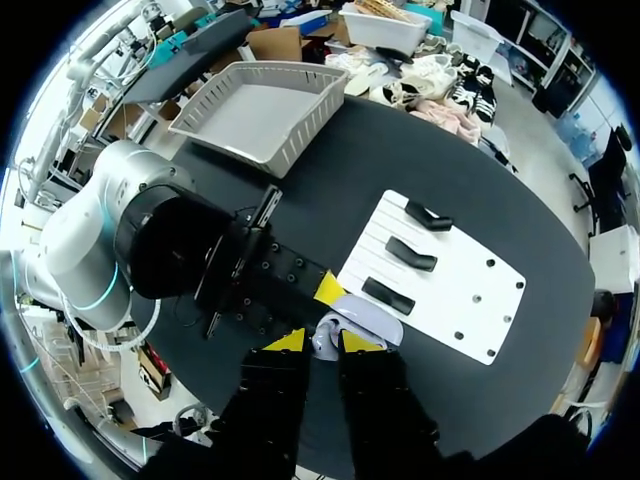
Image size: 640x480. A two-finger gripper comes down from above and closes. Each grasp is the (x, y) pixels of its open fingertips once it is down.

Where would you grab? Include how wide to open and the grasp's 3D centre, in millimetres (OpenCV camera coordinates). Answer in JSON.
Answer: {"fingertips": [[400, 270], [413, 242]], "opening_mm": 43, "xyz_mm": [111, 7, 269]}

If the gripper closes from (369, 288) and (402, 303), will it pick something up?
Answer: No

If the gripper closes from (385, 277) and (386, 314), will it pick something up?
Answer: Yes

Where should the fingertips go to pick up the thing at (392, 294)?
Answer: [[377, 308], [393, 281]]

